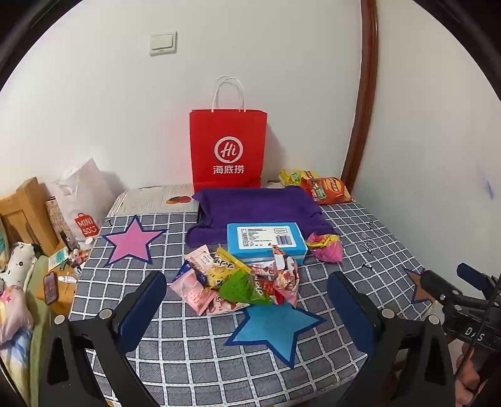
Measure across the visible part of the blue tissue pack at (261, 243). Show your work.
Actual size ≈ 15.6 cm
Opposite edges: (227, 243), (305, 243)
Apparent size = 305 - 227 = 78 px
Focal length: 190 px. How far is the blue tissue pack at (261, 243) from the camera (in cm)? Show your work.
Depth = focal length × actual size / apparent size = 190 × 15.6 / 78 = 38.0 cm
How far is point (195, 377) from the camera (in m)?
0.197
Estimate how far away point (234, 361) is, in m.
0.225
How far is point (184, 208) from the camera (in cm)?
54.5
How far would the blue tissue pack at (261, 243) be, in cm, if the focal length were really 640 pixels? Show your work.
Depth = focal length × actual size / apparent size = 640 × 15.6 / 78 = 128.0 cm
